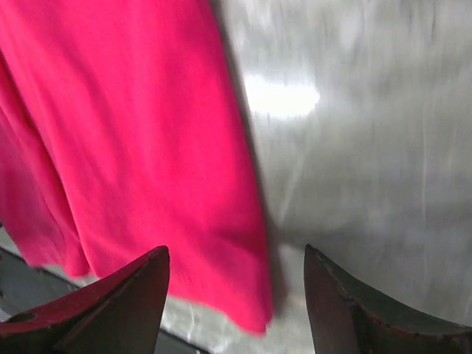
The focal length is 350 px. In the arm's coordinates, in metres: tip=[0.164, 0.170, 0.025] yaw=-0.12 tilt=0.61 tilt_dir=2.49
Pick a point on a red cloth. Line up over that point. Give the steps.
Red cloth: pixel (101, 139)
Spot straight below the gripper: (246, 242)
Error right in the image ≈ -0.079 m
Error up in the image ≈ 0.034 m
Image right, in the arm's axes = (cos(yaw), sin(yaw)) = (cos(-0.12), sin(-0.12)) = (0.993, -0.120)
Image up, in the arm's axes = (-sin(yaw), cos(yaw)) = (0.120, 0.993)
Move = error right · image right + error up · image up = -0.079 · (0.993, -0.120) + 0.034 · (0.120, 0.993) = (-0.074, 0.043) m
Goal = tip + move = (0.164, 0.170) + (-0.074, 0.043) = (0.090, 0.213) m
Distance to move = √((-0.074)² + 0.043²) = 0.086 m
Lined up to begin with (within 0.02 m)? 0.086 ≥ 0.02, so no
